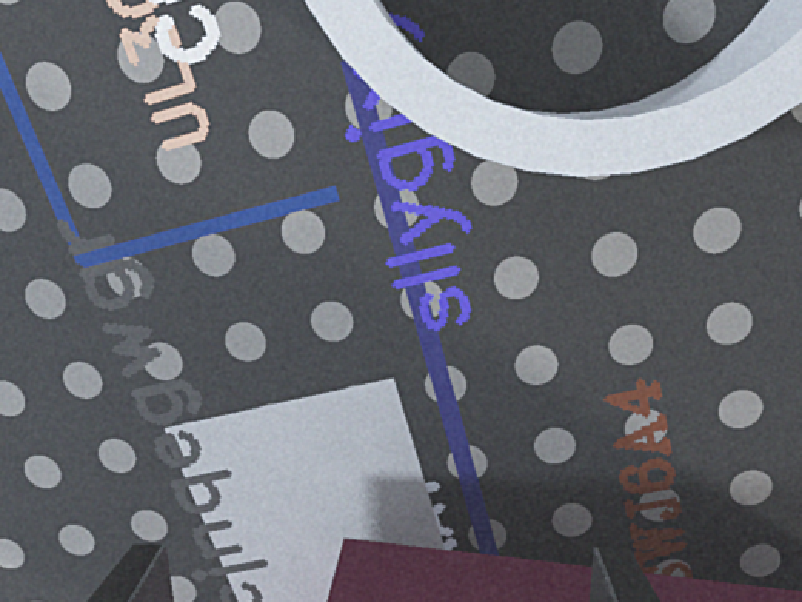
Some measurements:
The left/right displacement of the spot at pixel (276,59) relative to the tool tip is 2 cm to the left.
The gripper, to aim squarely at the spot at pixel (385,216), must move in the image up.
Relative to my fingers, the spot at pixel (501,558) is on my right.
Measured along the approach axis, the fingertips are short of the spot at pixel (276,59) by 2 cm.
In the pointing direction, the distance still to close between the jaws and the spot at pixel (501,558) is 2 cm.
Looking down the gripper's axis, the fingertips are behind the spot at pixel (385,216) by 2 cm.
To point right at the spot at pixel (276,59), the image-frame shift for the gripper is up.
